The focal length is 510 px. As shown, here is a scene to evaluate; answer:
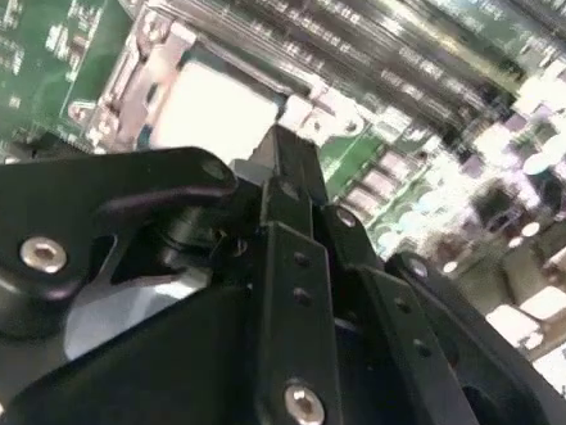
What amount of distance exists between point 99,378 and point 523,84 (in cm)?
16.3

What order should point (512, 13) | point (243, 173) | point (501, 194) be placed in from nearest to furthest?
1. point (243, 173)
2. point (512, 13)
3. point (501, 194)

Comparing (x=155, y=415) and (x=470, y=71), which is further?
(x=470, y=71)

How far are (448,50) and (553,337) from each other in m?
0.128

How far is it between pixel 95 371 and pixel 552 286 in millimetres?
199

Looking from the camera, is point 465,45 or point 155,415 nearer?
point 155,415

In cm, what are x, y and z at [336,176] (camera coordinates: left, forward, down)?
(-2.3, 21.7, -1.5)

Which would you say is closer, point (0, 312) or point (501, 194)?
point (0, 312)

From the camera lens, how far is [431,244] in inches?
9.35

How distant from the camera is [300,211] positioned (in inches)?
4.54

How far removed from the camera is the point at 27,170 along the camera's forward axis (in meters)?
0.081

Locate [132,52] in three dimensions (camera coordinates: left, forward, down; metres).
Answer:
(0.055, 0.181, -0.059)

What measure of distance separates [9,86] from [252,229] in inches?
5.84

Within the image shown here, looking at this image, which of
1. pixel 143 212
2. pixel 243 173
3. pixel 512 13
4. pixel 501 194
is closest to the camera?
pixel 143 212

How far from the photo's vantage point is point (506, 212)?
0.213 meters

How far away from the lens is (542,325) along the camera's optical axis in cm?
22.3

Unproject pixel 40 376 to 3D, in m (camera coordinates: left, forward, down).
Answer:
(0.032, 0.066, 0.022)

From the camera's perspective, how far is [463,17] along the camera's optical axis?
0.173m

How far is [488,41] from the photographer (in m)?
0.177

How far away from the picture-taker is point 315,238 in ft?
0.395

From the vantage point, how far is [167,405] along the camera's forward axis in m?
0.063

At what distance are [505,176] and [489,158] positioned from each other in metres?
0.012

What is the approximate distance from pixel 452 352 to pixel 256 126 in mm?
117
